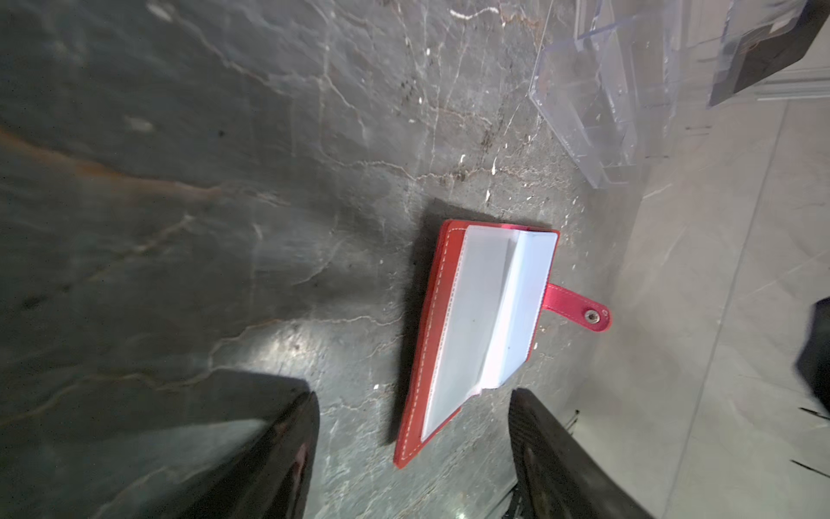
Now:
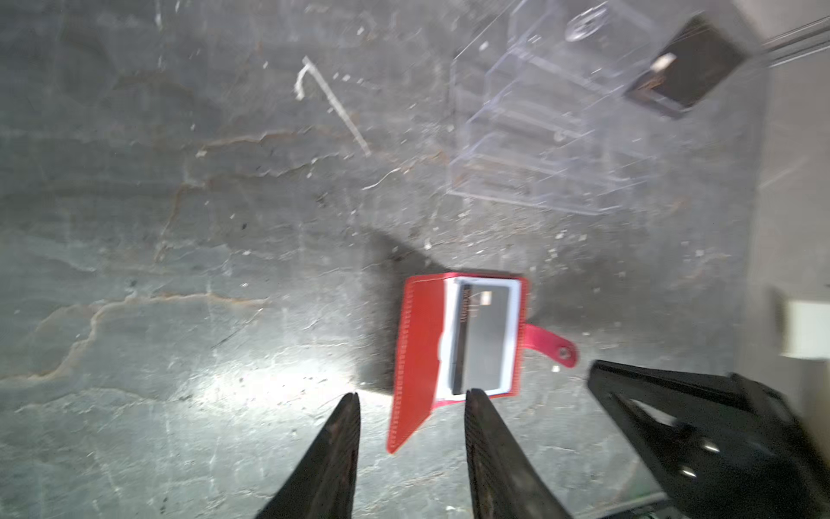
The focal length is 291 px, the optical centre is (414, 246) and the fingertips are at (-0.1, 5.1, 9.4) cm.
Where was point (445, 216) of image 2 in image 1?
[517, 130]
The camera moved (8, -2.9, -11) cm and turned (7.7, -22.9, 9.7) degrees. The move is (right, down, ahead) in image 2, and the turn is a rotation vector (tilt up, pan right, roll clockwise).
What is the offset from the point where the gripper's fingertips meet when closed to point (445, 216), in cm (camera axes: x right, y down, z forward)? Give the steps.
Same point in image 1: (517, 130)
Lens distortion: small
Without the rotation = (517, 130) rotated by (-7.7, 22.9, -9.7) degrees = (643, 122)
Parallax in x = 643 − 445 = 198 px
Pixels from centre = 643 − 414 = 229 px
Depth = (focal length × move right − pixels from centre × move ahead) ÷ parallax = (291 × 8 − 229 × (-11)) ÷ 198 = (2328 − (-2519)) ÷ 198 = 4847 ÷ 198 = 24.5 cm
Right of the camera = (x − centre x) × depth ÷ focal length = (445 − 414) × 24.5 ÷ 291 = 2.6 cm
Down from the camera = (y − centre y) × depth ÷ focal length = (216 − 246) × 24.5 ÷ 291 = -2.5 cm
From the fingertips = (right, down, depth) − fingertips = (2.6, -2.5, 24.5) − (-0.1, 5.1, 9.4) = (2.7, -7.6, 15.1) cm
Between the fingers? no
